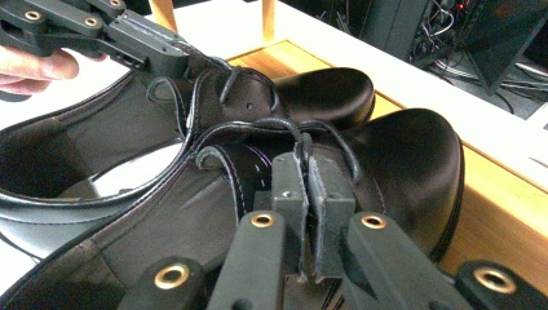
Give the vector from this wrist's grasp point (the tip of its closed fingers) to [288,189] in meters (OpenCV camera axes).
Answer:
(-0.004, 0.003, -0.032)

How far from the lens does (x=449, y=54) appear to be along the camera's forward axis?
1.674m

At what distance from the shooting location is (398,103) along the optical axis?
30.8 centimetres

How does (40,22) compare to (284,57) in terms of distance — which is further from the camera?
(284,57)

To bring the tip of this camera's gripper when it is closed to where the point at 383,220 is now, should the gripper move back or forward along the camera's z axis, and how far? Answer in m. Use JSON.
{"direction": "back", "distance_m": 0.044}

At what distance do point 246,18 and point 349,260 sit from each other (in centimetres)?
46.0

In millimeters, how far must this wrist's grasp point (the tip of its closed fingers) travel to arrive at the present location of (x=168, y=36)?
110

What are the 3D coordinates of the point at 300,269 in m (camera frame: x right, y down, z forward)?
(0.008, 0.033, 0.080)

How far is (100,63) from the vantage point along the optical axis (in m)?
0.367

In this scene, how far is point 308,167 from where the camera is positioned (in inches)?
3.78

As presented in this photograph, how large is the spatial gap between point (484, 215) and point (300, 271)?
211mm

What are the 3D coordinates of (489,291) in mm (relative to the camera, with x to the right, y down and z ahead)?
(39, 25, 50)

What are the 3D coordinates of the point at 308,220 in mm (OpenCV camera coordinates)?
(10, 20, 85)

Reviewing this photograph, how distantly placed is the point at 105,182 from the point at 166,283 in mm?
212

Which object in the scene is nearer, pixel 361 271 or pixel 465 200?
pixel 361 271

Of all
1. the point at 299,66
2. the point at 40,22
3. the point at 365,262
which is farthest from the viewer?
the point at 299,66

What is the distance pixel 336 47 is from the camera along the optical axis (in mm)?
385

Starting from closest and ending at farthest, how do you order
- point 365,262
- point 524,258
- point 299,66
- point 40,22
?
point 365,262, point 40,22, point 524,258, point 299,66

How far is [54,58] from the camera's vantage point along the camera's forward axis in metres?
0.150

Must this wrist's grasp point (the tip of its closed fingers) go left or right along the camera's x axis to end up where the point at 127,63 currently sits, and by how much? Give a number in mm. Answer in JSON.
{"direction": "left", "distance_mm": 92}

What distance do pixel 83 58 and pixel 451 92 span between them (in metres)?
0.467

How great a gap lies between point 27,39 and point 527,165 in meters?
0.368

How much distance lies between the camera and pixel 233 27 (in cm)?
43.2

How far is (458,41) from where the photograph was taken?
1695 millimetres

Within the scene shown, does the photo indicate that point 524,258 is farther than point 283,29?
No

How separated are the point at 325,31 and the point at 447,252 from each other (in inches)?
13.26

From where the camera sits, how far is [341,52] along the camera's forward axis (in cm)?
37.6
